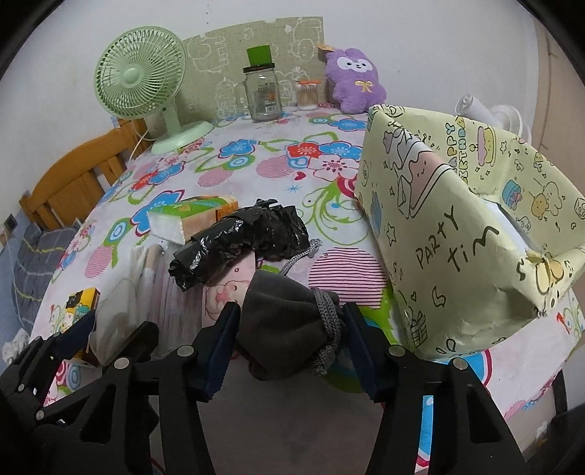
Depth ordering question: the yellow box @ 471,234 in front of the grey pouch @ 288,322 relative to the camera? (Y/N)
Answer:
Y
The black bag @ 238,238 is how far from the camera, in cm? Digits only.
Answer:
14.5
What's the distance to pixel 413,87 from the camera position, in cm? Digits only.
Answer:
48.7
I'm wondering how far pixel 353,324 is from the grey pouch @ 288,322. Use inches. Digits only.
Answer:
1.2
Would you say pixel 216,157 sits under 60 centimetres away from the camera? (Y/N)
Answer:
Y
